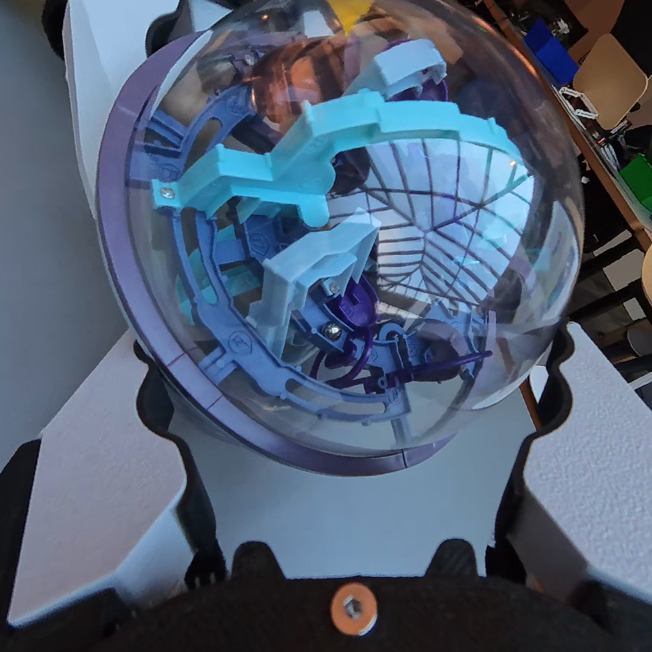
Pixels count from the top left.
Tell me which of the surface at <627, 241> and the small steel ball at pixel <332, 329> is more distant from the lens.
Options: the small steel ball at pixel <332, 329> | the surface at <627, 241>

the surface at <627, 241>

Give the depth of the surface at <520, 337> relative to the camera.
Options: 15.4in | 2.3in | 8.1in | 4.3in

4.3in

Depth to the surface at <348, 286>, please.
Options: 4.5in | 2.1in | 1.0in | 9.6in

4.5in

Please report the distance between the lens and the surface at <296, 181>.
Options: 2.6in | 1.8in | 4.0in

4.0in

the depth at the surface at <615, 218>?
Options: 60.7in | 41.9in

60.7in

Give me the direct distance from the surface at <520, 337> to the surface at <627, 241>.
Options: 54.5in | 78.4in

78.4in

